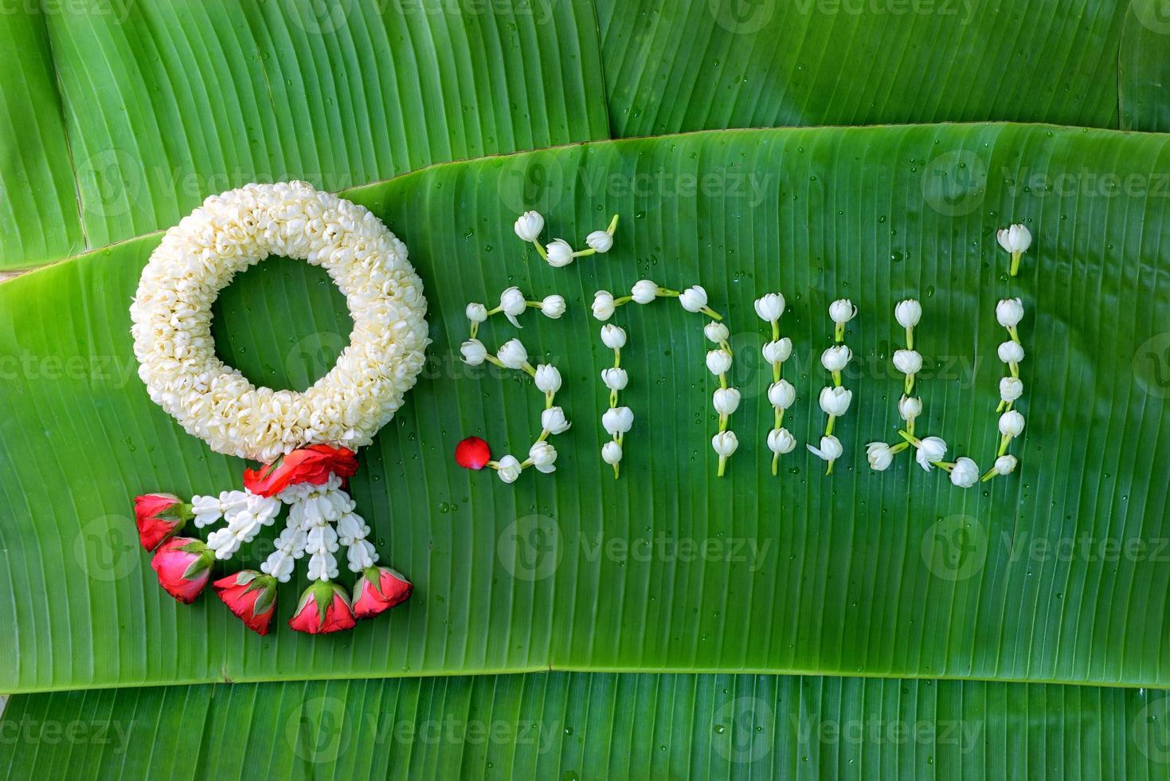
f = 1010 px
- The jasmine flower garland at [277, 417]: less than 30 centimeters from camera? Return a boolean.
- False
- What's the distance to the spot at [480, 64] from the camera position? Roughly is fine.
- About 45 centimeters
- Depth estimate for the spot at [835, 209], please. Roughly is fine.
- About 44 centimeters
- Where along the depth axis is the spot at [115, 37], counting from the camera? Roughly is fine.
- About 45 centimeters
